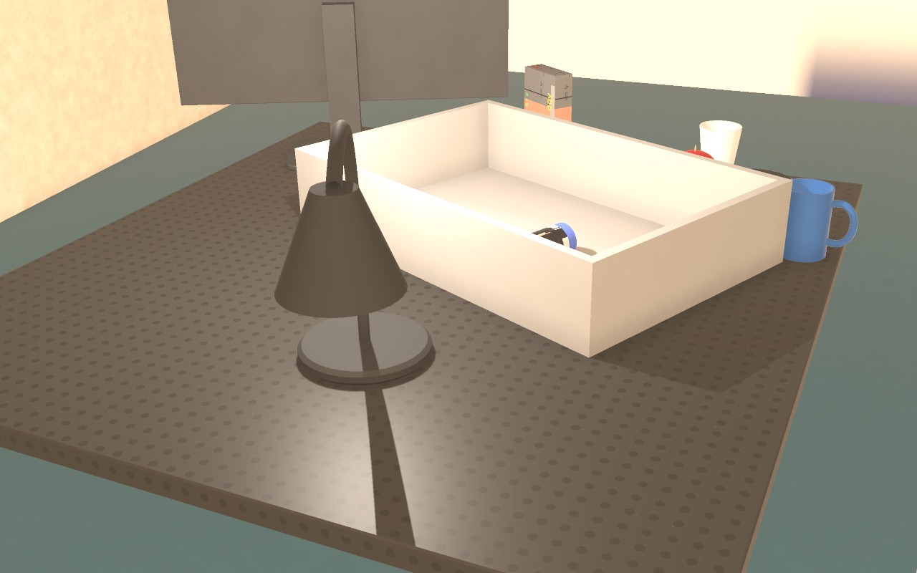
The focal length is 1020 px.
<question>Depth to the cup at (720, 139), please. (in feet)</question>
<answer>The cup at (720, 139) appears at a camera distance of 5.6 feet.</answer>
<question>Identify the one closer to the camera: the surface at (365, 11) or the mug at (813, 220).</question>
<answer>Measured from the camera, the closer of the surface at (365, 11) and the mug at (813, 220) is the mug at (813, 220).</answer>
<question>Tell me the distance from the viewpoint to the surface at (313, 160). (in feet)</question>
<answer>From the viewpoint of this photo, the surface at (313, 160) is 5.0 feet away.</answer>
<question>Guess how far the monitor at (338, 52) is from the lens. (in feet)</question>
<answer>The range from the camera to the monitor at (338, 52) is 5.9 feet.</answer>
<question>So how far away from us is the surface at (549, 311) in this picture (feet)?</question>
<answer>In camera coordinates, the surface at (549, 311) has a depth of 4.0 feet.</answer>
<question>If you stretched a string from the mug at (813, 220) straight to the monitor at (338, 52), how long would it be (feet)?</question>
<answer>The Euclidean distance from the mug at (813, 220) to the monitor at (338, 52) measures 2.8 feet.</answer>
<question>how far away is the surface at (262, 518) from the camera in this shot
(in feet)</question>
<answer>In camera coordinates, the surface at (262, 518) has a depth of 3.1 feet.</answer>
<question>Which is nearer to the camera, would you say: the surface at (173, 149) or the surface at (581, 304)?</question>
<answer>Comparing how far the surface at (173, 149) and the surface at (581, 304) are from the camera, the nearer is the surface at (581, 304).</answer>
